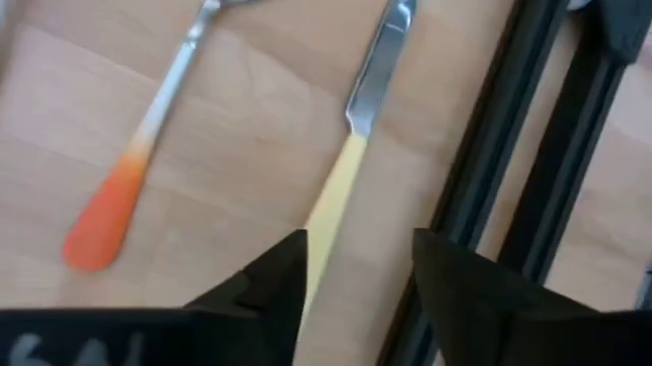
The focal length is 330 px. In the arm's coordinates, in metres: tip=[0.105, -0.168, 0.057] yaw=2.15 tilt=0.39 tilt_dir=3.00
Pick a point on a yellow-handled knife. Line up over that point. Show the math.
Yellow-handled knife: at (336, 193)
Going straight down, the gripper lands at: (317, 212)
Error right in the image ≈ 0.010 m
Error up in the image ≈ 0.009 m
Image right, in the arm's axes = (cos(yaw), sin(yaw)) = (cos(2.15), sin(2.15)) = (-0.547, 0.837)
Image up, in the arm's axes = (-sin(yaw), cos(yaw)) = (-0.837, -0.547)
Move = error right × image right + error up × image up = 0.010 × (-0.547, 0.837) + 0.009 × (-0.837, -0.547) = (-0.013, 0.003) m
Target = tip + move = (0.105, -0.168) + (-0.013, 0.003) = (0.092, -0.165) m
Distance to move = √((-0.013)² + 0.003²) = 0.013 m
Already lined up (within 0.02 m)? 0.013 < 0.02, so yes
